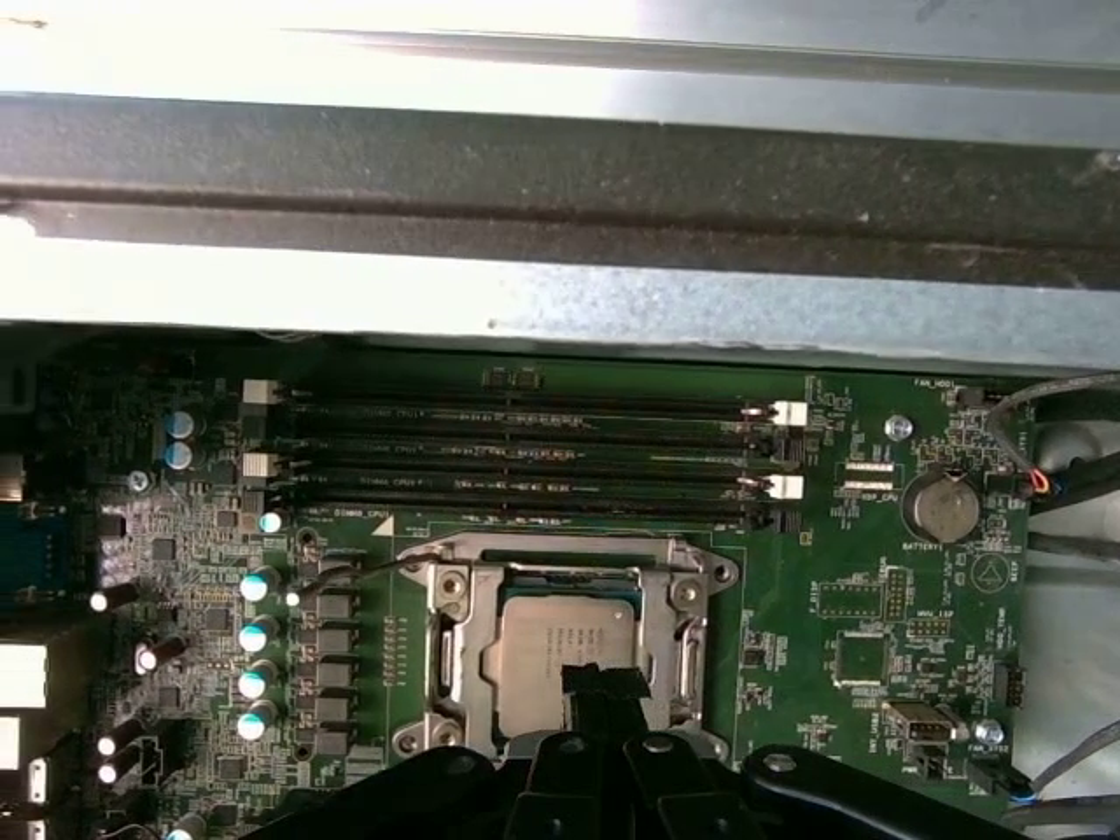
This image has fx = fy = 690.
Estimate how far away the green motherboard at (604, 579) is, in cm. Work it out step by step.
Real size ≈ 26.9 cm
Edges: (147, 590), (1022, 569)
Size in the image = sqrt((1022 - 147)^2 + (590 - 569)^2) = 875 px
Distance = focal length * real size / size in the image = 690 * 26.9 / 875 = 21.2 cm
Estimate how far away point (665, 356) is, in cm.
20.2
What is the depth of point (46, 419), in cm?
19.8
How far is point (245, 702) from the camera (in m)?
0.209
